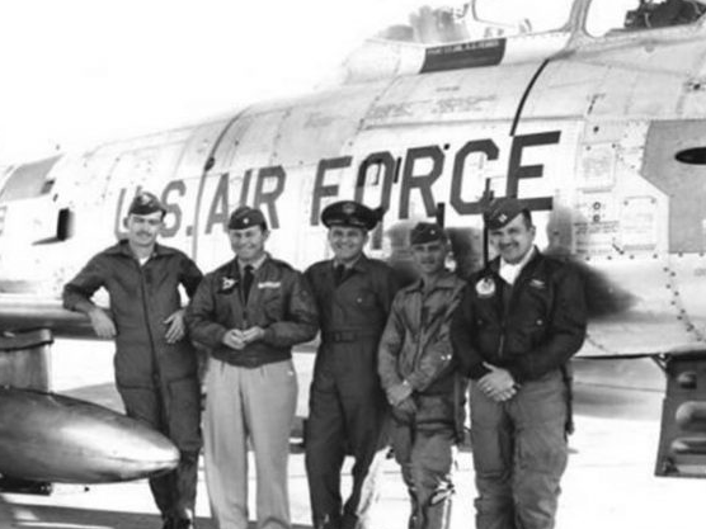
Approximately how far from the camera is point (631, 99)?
5676 millimetres

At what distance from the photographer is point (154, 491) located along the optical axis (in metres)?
5.87

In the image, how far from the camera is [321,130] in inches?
268

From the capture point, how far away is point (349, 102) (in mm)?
6890

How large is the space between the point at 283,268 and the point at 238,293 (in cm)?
25

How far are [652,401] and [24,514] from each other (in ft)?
16.9

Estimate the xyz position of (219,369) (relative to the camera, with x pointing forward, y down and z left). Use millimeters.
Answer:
(5460, 503, 639)

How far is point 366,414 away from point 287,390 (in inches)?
15.8

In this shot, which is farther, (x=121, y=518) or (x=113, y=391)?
(x=113, y=391)

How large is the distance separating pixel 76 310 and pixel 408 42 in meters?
2.68

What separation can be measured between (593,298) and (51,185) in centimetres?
481

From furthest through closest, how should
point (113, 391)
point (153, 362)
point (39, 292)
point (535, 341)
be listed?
point (113, 391) > point (39, 292) > point (153, 362) > point (535, 341)

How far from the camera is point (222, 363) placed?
215 inches

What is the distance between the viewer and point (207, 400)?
5.51m

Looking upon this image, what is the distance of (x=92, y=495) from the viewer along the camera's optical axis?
7137 mm

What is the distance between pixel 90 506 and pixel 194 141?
2487 millimetres

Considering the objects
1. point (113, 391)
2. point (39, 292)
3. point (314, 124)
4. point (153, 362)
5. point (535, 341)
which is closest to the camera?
point (535, 341)

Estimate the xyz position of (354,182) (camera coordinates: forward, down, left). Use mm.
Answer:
(6419, -463, -11)

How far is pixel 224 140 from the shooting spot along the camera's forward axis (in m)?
7.44

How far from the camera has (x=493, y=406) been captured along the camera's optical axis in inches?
192

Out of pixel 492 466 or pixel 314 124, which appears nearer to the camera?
pixel 492 466

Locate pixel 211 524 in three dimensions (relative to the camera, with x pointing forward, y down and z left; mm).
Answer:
(6303, 1432, 779)

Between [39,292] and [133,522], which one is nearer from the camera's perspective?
[133,522]
